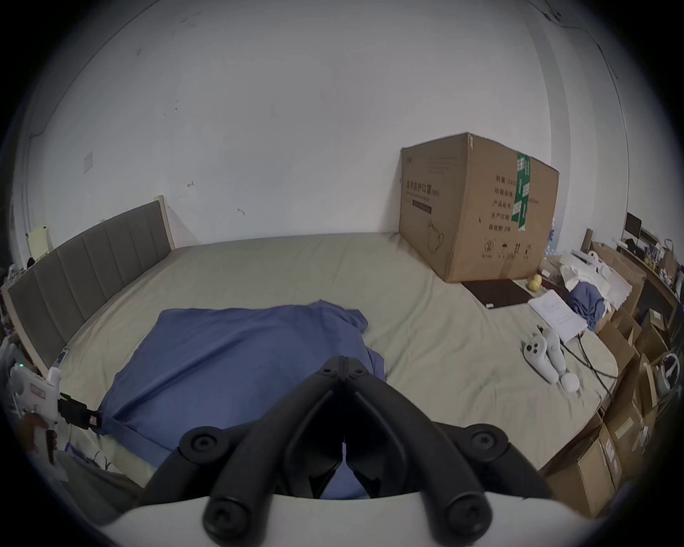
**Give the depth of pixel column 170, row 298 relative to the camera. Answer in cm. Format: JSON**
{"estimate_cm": 56.0}

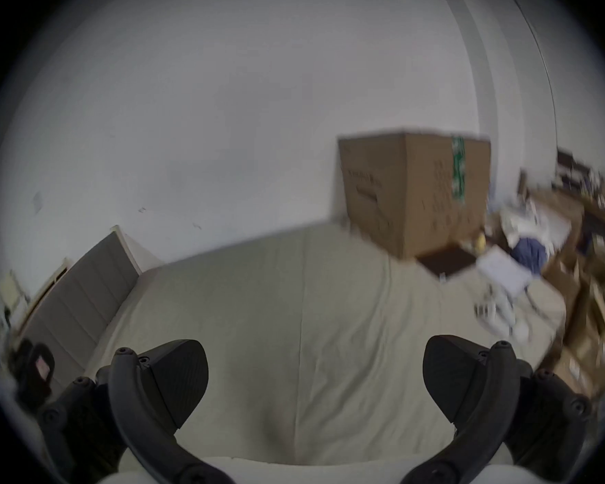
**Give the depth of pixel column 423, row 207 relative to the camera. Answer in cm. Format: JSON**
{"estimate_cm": 59.9}

